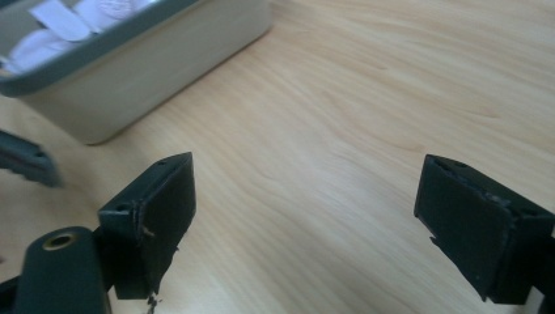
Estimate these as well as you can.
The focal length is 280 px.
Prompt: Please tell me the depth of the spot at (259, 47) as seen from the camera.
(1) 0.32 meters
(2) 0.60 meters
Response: 1

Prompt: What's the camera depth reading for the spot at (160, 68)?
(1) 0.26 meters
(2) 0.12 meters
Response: 1

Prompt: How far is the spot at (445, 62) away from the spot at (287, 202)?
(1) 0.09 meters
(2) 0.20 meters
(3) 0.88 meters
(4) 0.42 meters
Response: 2

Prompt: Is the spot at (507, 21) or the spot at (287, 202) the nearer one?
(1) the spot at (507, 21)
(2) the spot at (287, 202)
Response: 2

